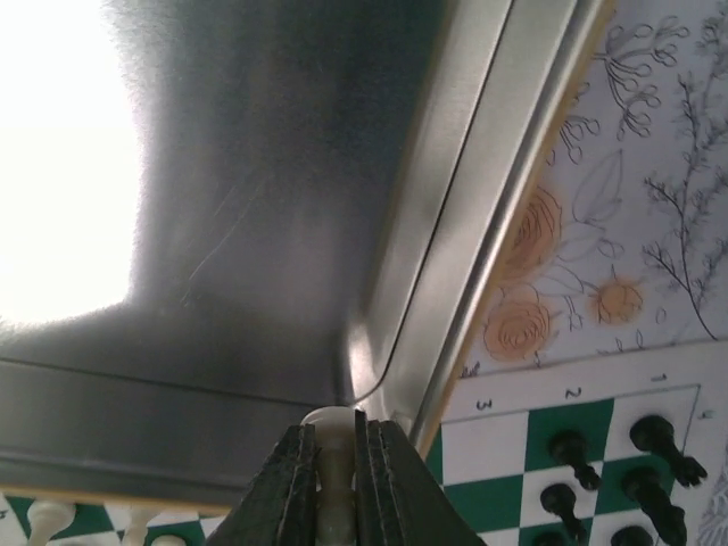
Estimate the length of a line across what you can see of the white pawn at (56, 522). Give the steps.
Actual size ~ 1.7 cm
Opposite edges: (29, 522), (72, 522)
Apparent size = 72 - 29 = 43 px
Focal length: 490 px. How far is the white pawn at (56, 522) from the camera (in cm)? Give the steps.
Distance = focal length * actual size / apparent size = 490 * 1.7 / 43 = 19.4 cm
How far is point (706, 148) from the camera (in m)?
0.16
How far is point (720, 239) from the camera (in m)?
0.17
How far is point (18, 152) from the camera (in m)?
0.14
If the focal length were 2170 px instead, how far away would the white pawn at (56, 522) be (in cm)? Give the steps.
Distance = focal length * actual size / apparent size = 2170 * 1.7 / 43 = 85.8 cm
